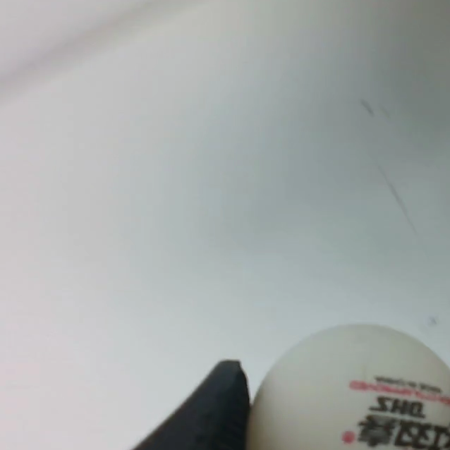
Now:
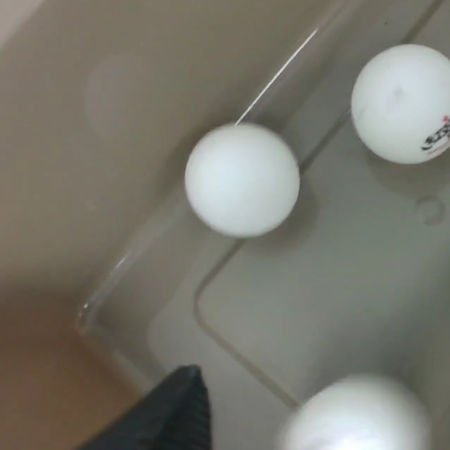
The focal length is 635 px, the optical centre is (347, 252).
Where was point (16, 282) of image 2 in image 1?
out of view
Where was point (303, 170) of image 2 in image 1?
out of view
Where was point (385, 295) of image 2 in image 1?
out of view
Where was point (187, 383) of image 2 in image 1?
on the gripper
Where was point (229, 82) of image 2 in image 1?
out of view
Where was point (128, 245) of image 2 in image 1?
out of view
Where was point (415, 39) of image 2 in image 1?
out of view
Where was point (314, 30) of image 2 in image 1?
out of view
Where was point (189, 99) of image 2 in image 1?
out of view
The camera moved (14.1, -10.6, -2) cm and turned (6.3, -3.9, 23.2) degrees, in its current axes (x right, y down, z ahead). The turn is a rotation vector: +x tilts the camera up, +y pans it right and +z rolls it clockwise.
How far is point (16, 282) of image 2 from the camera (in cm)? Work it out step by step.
Match in image 1: out of view, so can't triangulate
Estimated depth ≈ 22.4 cm
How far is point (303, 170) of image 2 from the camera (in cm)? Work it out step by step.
Match in image 1: out of view, so can't triangulate
Estimated depth ≈ 24.5 cm
